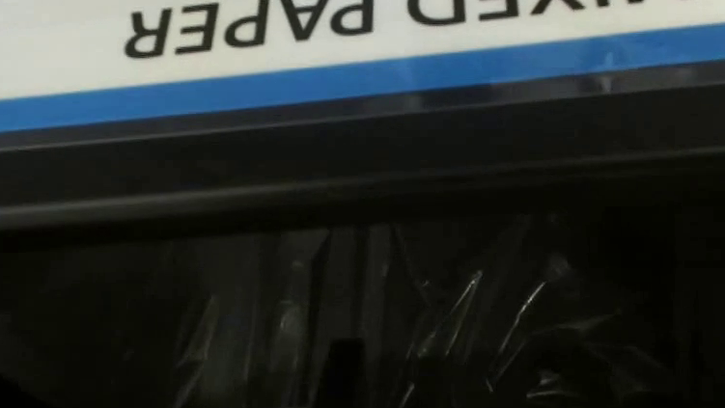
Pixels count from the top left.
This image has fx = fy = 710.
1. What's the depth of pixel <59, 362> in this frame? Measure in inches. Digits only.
13.3
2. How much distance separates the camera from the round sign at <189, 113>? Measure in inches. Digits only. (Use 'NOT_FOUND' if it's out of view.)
NOT_FOUND
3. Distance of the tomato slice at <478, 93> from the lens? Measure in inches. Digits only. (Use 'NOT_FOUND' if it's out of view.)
NOT_FOUND
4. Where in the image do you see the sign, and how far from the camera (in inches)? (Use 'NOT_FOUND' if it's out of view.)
<421, 19>, 7.2 inches
